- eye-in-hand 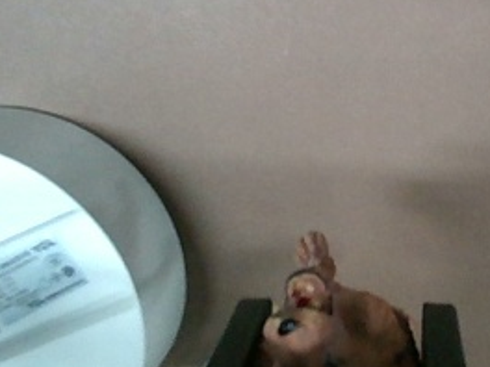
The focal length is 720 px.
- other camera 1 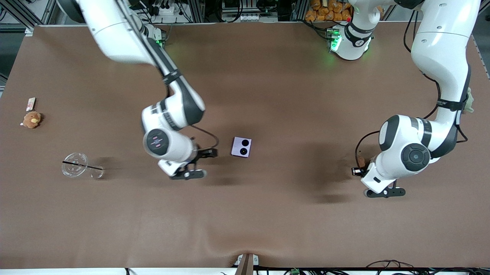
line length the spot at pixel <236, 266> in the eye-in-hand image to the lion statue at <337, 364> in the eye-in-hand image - 12.6cm
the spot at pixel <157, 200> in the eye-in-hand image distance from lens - 24.9cm
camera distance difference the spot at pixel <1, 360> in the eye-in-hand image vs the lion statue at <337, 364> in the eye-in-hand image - 12.7cm
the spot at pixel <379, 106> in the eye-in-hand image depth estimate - 22.1cm
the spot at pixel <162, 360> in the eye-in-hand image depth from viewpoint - 27.6cm
